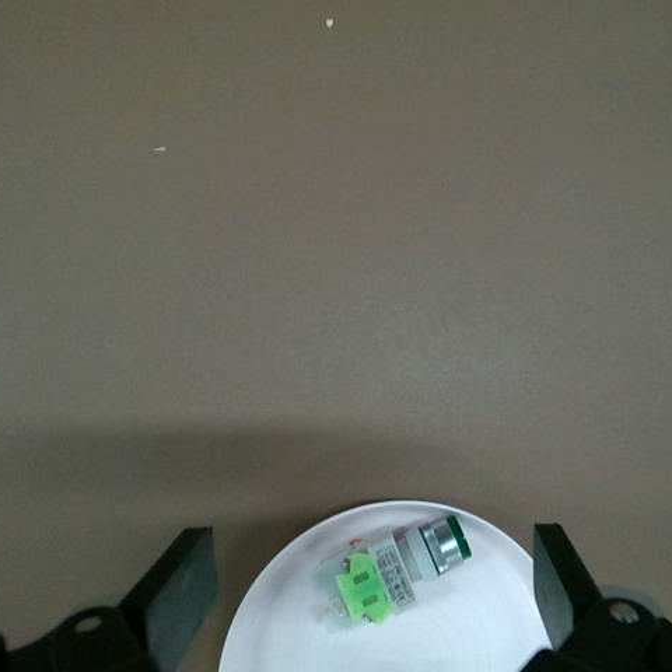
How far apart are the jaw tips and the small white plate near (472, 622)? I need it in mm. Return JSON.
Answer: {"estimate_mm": 172}
